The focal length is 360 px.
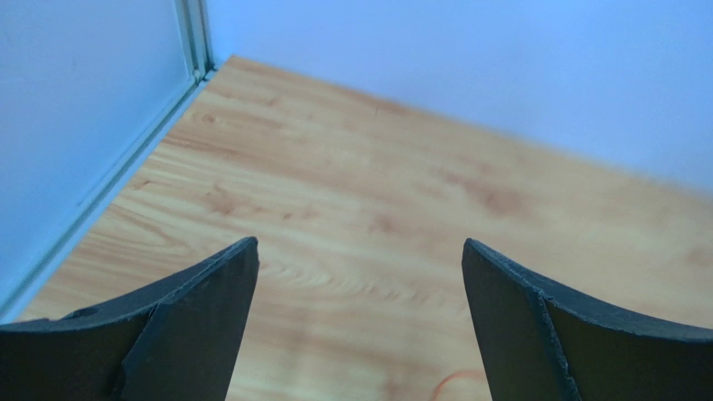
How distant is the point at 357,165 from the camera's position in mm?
476

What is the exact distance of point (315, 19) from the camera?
502mm

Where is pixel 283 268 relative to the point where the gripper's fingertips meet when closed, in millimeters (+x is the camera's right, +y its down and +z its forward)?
(-78, 47, 218)

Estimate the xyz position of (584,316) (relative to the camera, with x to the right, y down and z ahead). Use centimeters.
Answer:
(4.6, 2.3, 7.3)

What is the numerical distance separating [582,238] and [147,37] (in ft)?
2.078

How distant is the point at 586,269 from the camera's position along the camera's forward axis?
47.5cm

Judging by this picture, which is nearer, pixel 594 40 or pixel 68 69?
pixel 68 69

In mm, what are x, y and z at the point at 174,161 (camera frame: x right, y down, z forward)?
(-212, -48, 406)

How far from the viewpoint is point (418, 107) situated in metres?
0.581

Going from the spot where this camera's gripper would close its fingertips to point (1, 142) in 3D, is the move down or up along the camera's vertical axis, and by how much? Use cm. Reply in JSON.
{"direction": "up", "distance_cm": 7.1}

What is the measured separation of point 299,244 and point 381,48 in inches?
12.19

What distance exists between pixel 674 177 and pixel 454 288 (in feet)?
1.523

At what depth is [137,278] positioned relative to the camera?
1.064 feet

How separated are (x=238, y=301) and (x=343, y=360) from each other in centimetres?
23.6

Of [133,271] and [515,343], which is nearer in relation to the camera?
[515,343]

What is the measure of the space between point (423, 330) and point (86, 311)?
1.100 feet

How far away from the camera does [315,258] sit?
0.383 m

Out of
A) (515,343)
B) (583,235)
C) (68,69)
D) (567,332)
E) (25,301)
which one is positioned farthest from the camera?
(583,235)

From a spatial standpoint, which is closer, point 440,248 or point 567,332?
point 567,332

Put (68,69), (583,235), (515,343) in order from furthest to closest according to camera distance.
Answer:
1. (583,235)
2. (68,69)
3. (515,343)

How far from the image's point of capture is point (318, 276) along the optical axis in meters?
0.372

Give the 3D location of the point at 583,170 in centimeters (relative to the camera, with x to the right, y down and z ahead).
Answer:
(37.4, -5.7, 60.5)

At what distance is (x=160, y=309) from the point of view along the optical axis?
7.6 cm

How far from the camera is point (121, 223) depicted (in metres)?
0.349

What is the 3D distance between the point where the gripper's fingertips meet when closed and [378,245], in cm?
26.5

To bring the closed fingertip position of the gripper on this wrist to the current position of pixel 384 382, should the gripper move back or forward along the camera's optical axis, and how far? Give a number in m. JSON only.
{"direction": "forward", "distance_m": 0.179}

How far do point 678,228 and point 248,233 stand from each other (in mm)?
668
